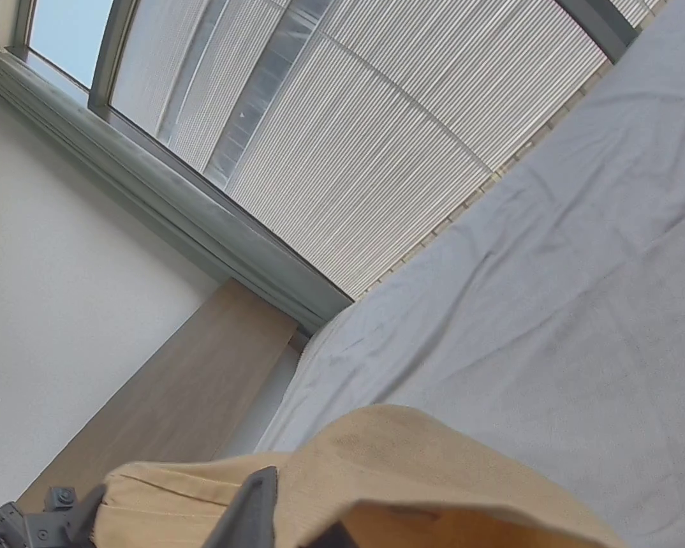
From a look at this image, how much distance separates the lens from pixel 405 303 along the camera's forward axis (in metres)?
0.934

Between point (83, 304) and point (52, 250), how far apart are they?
0.310 m

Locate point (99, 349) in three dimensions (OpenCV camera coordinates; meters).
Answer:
(-0.856, 0.265, 0.951)

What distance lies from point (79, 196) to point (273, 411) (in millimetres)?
1386

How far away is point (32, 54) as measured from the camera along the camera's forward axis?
1261 mm

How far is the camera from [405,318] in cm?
86.0

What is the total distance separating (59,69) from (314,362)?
7.090 ft

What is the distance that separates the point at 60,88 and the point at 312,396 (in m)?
1.870

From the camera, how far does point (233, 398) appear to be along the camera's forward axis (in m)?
1.099

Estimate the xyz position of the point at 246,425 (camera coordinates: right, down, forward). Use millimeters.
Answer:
(-347, 568, 1127)

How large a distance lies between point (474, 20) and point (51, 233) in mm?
1804

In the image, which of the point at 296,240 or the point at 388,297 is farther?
the point at 296,240

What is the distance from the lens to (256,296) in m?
1.484

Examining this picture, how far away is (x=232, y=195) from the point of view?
1475 mm

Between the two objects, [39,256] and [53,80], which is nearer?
[39,256]

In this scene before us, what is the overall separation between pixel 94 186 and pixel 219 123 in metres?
0.755

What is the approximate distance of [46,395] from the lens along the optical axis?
74.2 centimetres

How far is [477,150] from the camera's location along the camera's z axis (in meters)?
1.110

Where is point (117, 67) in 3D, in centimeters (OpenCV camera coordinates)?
(-105.9, -106.3, 124.9)

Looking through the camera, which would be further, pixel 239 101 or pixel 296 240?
pixel 296 240

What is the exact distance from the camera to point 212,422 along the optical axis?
3.265ft
